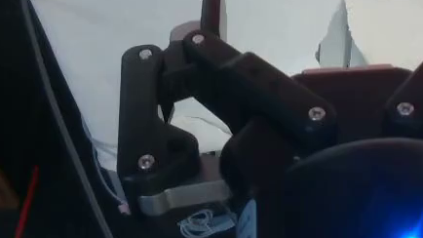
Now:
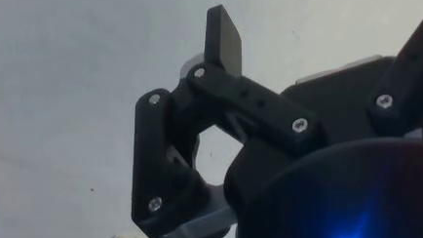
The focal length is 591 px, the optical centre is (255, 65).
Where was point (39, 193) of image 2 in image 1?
[115, 81]
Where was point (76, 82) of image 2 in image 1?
out of view
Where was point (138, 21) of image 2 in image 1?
out of view
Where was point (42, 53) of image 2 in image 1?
out of view
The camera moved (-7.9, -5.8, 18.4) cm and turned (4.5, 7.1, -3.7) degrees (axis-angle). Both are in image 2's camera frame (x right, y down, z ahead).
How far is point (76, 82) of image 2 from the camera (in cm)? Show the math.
In image 1: out of view, so can't triangulate
Estimated depth ~ 49.3 cm
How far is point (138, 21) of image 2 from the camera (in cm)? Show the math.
In image 1: out of view, so can't triangulate
Estimated depth ~ 45.0 cm
